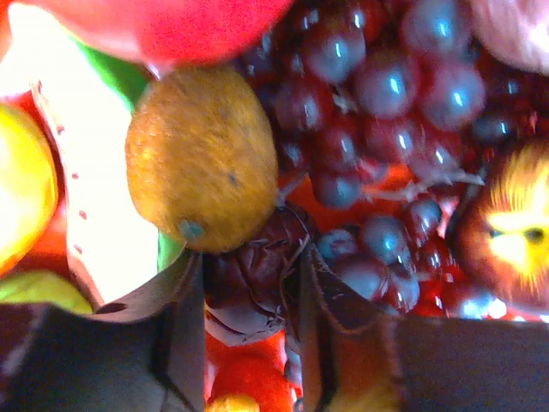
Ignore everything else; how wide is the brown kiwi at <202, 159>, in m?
0.050 m

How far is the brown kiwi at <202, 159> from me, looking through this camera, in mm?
102 mm

